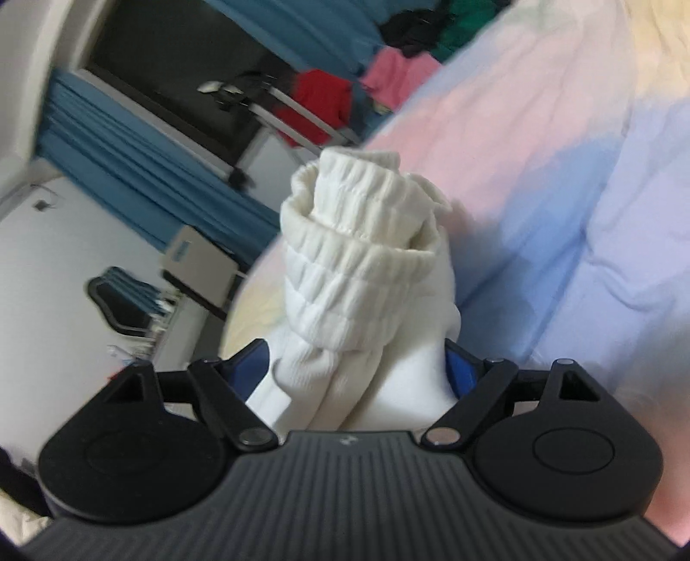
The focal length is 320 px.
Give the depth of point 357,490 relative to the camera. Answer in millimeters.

around 47 mm

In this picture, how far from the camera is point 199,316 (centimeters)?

around 137.5 cm

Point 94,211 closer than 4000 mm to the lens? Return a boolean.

true

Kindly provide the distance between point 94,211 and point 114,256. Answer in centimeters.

around 38.6 cm

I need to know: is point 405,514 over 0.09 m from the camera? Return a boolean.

false

